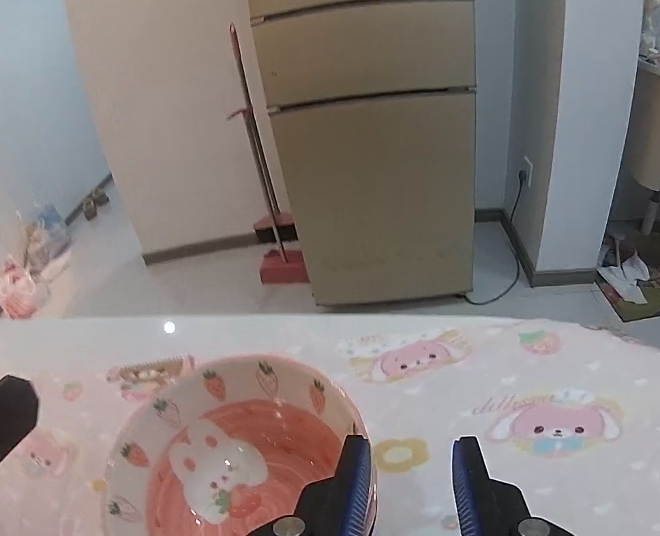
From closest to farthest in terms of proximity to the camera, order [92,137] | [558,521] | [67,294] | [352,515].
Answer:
[352,515] < [558,521] < [67,294] < [92,137]

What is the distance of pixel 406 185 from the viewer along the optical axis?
43.41 inches

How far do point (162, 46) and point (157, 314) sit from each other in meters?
1.05

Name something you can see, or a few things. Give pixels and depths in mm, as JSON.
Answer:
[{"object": "top bowl", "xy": [228, 460], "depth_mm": 202}]

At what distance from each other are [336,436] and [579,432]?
0.521 feet

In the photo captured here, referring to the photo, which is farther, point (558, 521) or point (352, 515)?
point (558, 521)

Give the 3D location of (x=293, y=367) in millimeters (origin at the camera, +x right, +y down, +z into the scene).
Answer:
(-17, 45, 187)

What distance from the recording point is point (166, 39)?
132.5 centimetres

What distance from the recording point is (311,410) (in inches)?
7.31

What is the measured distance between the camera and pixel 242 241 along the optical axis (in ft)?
6.05

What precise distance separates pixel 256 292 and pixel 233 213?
0.39 metres

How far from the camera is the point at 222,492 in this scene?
19.0 cm

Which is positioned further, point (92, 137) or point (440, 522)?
point (92, 137)

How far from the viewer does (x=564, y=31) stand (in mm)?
845

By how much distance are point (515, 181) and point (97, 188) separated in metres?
3.17

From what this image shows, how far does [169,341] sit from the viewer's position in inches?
14.00

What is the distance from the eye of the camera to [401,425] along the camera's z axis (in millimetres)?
246

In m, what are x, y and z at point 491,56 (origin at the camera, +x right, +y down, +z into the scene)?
(0.535, -0.793, 1.306)
